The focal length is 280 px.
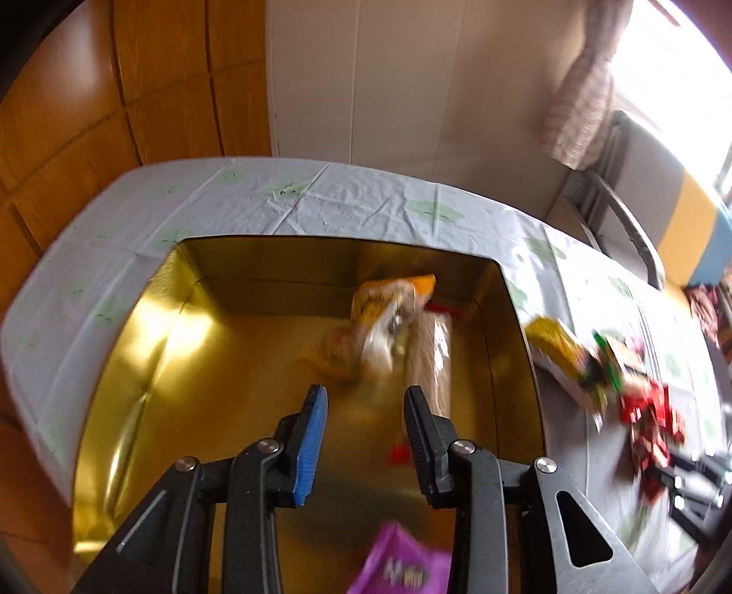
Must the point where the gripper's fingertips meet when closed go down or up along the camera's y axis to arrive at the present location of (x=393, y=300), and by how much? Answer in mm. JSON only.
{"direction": "up", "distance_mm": 46}

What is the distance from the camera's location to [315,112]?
1.02 m

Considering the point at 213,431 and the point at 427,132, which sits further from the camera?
the point at 427,132

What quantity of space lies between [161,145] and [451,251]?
0.91 meters

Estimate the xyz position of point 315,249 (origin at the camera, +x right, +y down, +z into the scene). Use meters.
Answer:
(-0.037, -0.054, 0.213)

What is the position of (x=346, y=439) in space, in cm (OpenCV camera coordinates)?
(-1.1, 7.8, 17.1)

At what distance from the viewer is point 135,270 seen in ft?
0.81

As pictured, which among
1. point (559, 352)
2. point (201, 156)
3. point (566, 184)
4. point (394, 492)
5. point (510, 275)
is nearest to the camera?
point (394, 492)

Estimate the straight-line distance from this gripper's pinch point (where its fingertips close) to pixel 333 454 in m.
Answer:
0.07

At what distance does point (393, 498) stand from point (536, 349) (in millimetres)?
159

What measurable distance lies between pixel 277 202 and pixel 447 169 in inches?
42.31

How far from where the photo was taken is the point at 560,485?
0.05m

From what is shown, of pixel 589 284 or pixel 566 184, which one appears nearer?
pixel 589 284

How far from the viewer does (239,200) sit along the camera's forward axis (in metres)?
0.32

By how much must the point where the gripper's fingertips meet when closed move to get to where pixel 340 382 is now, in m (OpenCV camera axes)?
(-0.016, 0.010, 0.062)

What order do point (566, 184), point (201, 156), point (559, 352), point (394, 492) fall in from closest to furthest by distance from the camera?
point (394, 492) → point (559, 352) → point (201, 156) → point (566, 184)

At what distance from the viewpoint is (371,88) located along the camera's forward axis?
0.88m

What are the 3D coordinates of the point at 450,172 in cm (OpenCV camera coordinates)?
(39.9, -67.2, 111.5)

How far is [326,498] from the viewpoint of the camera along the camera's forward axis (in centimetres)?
14.7

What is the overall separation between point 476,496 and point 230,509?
0.06 m

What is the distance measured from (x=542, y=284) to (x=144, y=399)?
1.321 feet

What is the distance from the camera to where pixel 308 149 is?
119.0cm

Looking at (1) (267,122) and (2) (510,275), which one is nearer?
(2) (510,275)

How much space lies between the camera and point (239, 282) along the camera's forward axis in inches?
9.46

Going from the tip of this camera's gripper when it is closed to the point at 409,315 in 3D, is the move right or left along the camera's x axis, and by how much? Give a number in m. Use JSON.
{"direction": "right", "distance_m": 0.030}

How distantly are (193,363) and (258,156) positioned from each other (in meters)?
1.29

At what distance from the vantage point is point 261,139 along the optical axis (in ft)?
3.52
